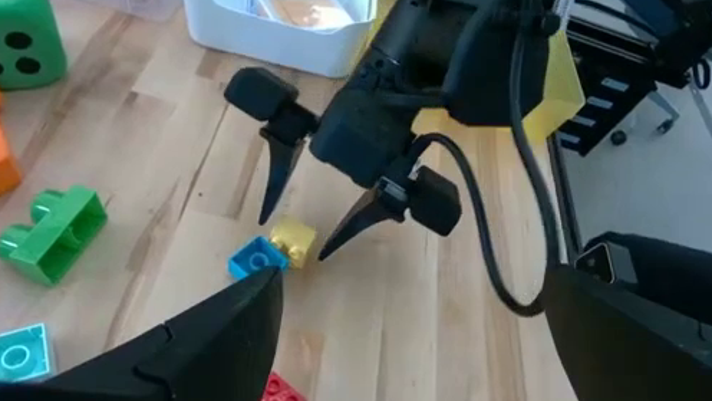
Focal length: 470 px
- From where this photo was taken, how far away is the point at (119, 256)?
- About 34.9 cm.
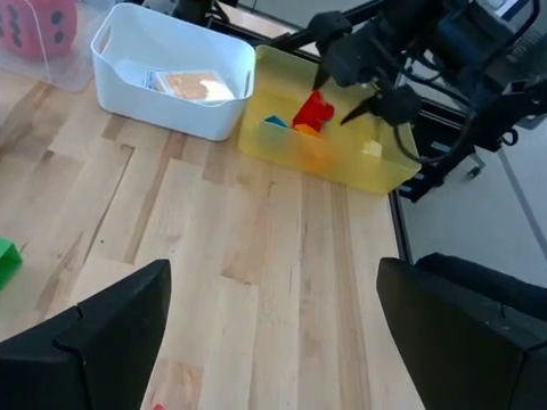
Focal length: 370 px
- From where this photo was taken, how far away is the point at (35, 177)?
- About 36.8 cm.
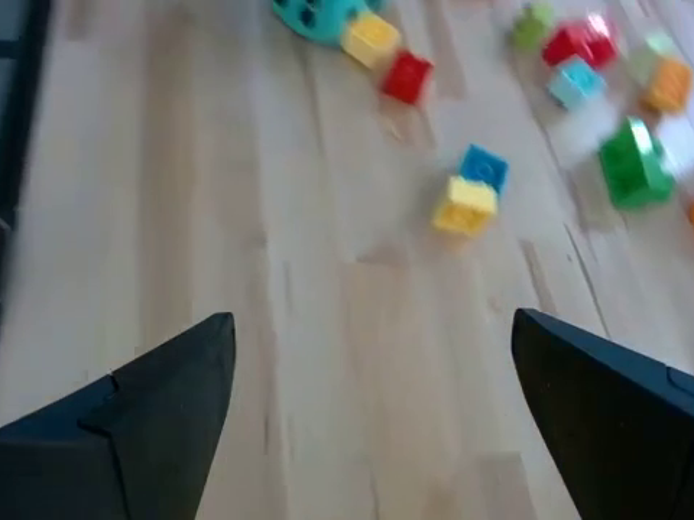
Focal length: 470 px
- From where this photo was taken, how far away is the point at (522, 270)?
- About 32.5 cm.
